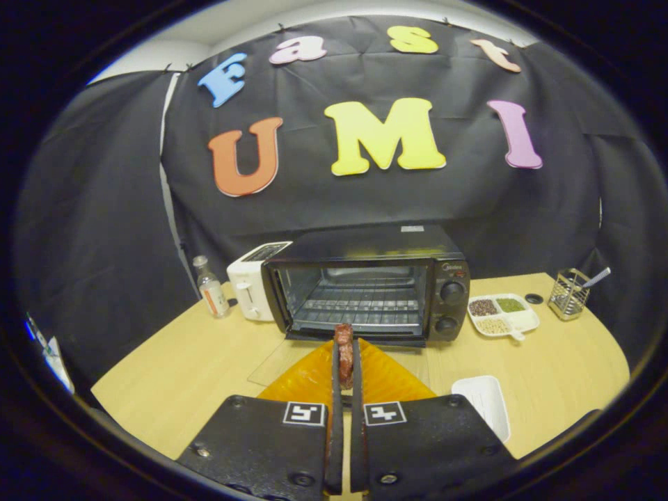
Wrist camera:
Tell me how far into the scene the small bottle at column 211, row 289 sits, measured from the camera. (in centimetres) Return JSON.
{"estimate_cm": 51.9}

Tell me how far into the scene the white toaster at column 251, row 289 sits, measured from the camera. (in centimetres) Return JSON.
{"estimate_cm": 47.5}

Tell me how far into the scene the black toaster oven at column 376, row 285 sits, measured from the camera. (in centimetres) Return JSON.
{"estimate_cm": 53.2}

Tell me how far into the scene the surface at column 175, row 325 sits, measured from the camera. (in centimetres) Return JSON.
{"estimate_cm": 50.2}

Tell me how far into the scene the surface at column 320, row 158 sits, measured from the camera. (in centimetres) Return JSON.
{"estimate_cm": 66.0}

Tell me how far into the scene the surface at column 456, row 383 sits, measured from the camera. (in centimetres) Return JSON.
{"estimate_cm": 24.7}

